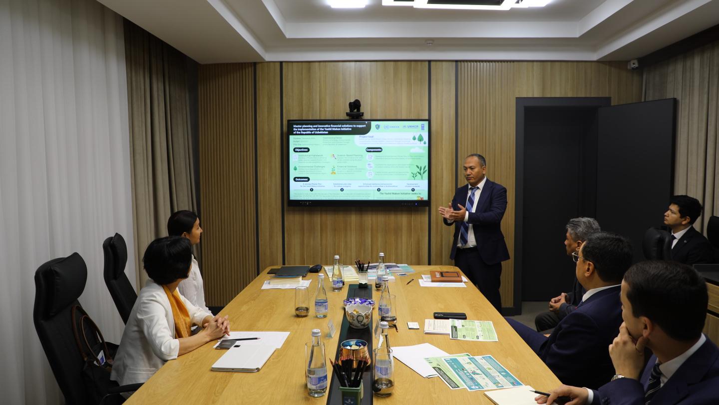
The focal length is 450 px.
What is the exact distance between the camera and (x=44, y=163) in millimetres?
2861

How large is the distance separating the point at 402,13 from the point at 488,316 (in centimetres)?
296

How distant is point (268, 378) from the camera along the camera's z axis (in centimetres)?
173

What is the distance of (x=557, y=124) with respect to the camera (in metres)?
5.23

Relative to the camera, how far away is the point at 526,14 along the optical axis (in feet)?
14.0

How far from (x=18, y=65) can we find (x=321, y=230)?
2.96m

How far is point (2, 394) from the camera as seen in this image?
252 centimetres

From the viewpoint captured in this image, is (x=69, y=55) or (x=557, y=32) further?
(x=557, y=32)

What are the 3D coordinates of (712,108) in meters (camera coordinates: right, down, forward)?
(3.03, -0.81, 3.87)

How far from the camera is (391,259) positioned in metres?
4.88

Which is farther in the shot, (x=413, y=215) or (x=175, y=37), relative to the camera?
(x=413, y=215)

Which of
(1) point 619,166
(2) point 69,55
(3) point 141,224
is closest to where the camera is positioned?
(2) point 69,55

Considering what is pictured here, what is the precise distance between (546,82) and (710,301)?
103 inches

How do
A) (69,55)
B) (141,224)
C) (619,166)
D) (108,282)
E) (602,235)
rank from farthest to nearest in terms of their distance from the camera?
(619,166) > (141,224) > (69,55) > (108,282) > (602,235)

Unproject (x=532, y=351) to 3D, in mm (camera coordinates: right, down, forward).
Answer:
(755, 648, 1970)

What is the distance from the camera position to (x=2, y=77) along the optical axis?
2564mm

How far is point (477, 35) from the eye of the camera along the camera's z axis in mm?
4418

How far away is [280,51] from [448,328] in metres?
3.58

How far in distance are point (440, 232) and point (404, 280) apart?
1.68 metres

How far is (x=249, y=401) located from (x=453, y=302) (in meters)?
1.49

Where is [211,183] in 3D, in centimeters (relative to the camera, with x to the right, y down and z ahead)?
(-162, -20, 493)

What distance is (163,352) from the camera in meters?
1.91
